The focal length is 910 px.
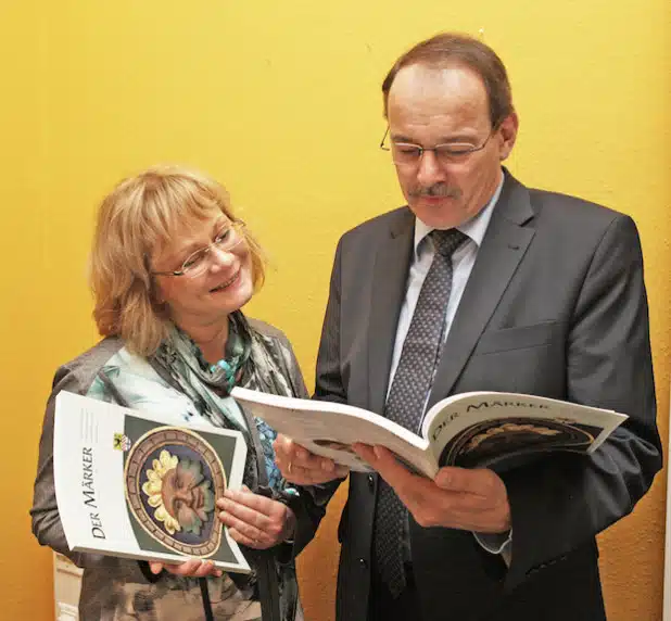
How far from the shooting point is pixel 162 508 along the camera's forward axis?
1.58 meters

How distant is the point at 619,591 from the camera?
2.00 m

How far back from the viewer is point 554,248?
149 centimetres

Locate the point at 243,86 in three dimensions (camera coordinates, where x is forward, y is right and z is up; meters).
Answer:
(2.25, -0.23, 0.55)

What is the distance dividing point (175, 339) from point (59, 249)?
0.95 meters

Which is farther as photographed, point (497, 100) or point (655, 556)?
point (655, 556)

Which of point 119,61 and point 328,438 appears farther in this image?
point 119,61

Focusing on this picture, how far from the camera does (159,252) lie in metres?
1.68

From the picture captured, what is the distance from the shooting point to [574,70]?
1.94 metres

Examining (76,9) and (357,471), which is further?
(76,9)

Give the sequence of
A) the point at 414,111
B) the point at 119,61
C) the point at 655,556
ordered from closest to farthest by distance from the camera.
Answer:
the point at 414,111 < the point at 655,556 < the point at 119,61

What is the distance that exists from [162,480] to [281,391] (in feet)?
1.07

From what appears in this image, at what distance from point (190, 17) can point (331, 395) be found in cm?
111

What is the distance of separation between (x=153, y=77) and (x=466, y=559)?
1.48 m

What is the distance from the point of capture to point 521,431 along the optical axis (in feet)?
3.74

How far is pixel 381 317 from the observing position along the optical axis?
1.62 meters

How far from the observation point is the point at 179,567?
1.55 metres

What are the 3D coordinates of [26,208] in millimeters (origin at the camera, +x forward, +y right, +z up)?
(2473, -837, 275)

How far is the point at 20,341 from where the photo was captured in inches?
97.6

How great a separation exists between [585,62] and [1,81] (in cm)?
148

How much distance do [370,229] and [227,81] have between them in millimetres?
723

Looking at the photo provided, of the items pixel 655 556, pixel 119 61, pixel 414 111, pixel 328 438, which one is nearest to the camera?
pixel 328 438

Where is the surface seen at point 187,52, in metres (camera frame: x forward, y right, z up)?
(2.29, -0.37, 0.65)
